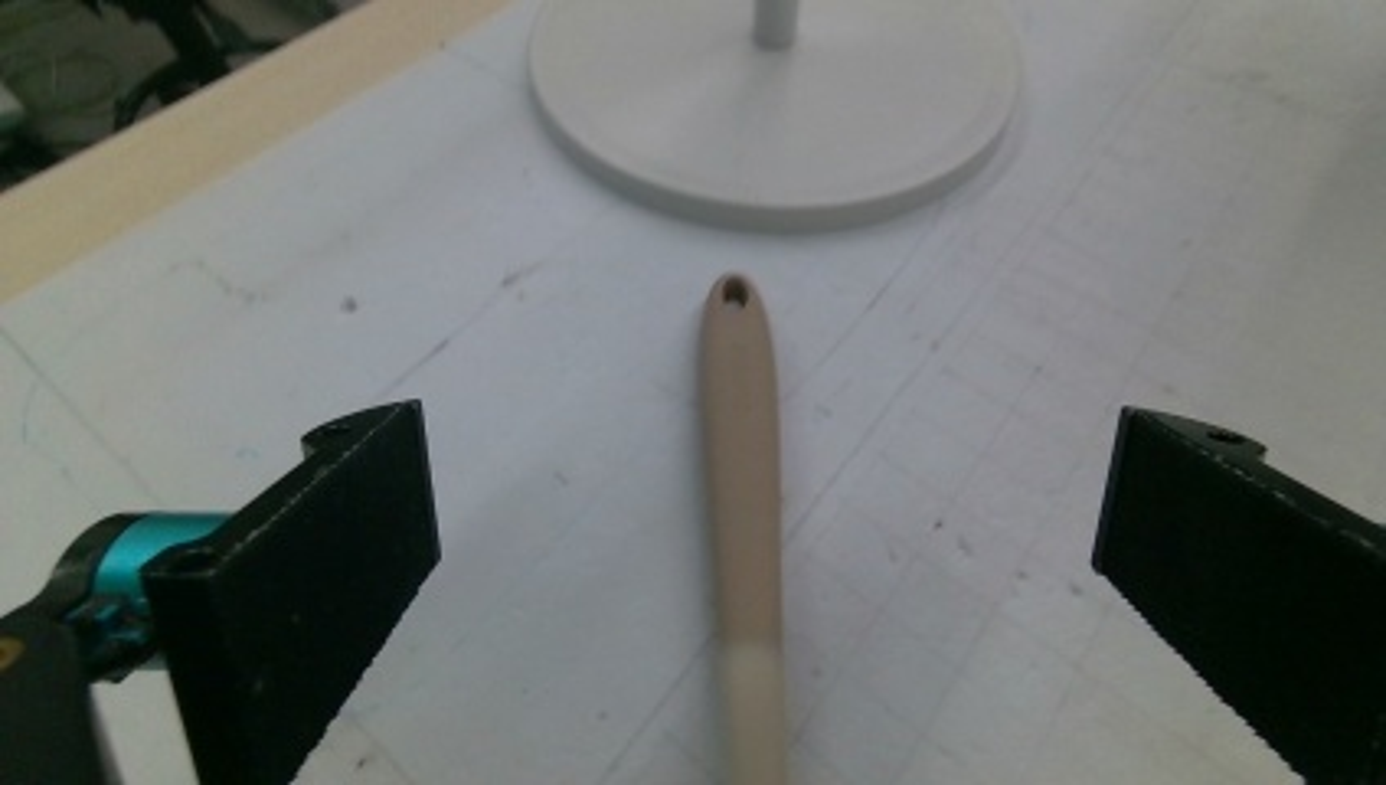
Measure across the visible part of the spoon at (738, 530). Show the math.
Actual size ≈ 1.9 cm
Edge pixels: (706, 533), (778, 528)
Apparent size = √((778 − 706)² + (533 − 528)²) = 72 px
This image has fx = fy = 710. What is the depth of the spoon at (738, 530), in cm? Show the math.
Depth = focal length × actual size ÷ apparent size = 710 × 1.9 ÷ 72 = 18.7 cm
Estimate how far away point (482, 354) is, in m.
0.23
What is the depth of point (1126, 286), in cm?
24.7
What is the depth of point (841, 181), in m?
0.26
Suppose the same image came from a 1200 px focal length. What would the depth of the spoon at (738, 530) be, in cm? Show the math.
Depth = focal length × actual size ÷ apparent size = 1200 × 1.9 ÷ 72 = 31.7 cm
